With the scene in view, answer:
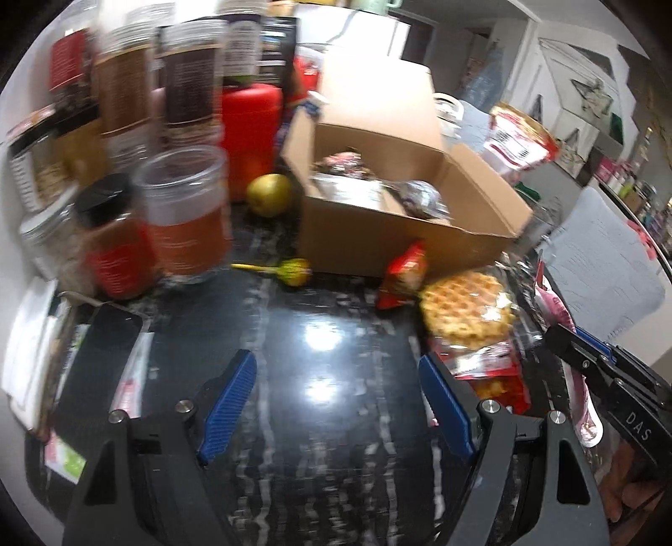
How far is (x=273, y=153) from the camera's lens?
30.4 centimetres

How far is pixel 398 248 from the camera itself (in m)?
0.238

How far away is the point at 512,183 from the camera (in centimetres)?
38.6

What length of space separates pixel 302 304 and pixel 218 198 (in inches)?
4.78

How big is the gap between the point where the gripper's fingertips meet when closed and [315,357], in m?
0.082

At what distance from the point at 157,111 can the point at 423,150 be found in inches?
15.69

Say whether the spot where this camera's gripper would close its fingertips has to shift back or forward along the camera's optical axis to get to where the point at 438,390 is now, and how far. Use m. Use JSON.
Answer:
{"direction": "back", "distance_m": 0.040}

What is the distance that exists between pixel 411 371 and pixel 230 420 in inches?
6.77

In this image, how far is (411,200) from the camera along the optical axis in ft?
1.149

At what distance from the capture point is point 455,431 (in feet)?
0.230

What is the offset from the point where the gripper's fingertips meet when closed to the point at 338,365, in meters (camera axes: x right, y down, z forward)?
(0.003, 0.032, 0.075)

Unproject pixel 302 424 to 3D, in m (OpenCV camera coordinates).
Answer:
(-0.024, 0.103, 0.169)

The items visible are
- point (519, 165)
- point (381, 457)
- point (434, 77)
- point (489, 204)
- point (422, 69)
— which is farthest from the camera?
point (434, 77)

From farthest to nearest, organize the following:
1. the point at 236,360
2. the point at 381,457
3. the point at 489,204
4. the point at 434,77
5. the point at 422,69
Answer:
the point at 434,77 > the point at 422,69 > the point at 489,204 > the point at 381,457 > the point at 236,360

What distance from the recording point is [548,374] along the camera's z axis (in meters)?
0.230

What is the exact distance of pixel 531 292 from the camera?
1.070 feet

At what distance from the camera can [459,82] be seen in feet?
6.706

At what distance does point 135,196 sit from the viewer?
154 mm

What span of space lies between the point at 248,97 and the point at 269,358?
0.266 meters

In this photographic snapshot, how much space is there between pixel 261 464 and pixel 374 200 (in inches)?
11.58

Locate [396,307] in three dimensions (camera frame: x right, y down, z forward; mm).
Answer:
(62, 24, 256)

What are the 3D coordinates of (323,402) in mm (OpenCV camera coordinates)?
(-9, 90, 183)

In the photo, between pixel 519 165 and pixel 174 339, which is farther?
pixel 519 165

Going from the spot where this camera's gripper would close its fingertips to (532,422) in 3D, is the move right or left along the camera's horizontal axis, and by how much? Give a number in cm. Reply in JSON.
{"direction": "right", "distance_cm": 6.8}

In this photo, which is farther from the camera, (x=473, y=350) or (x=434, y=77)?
(x=434, y=77)

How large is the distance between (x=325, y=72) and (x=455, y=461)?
57.9cm

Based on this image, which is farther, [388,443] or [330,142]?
[330,142]
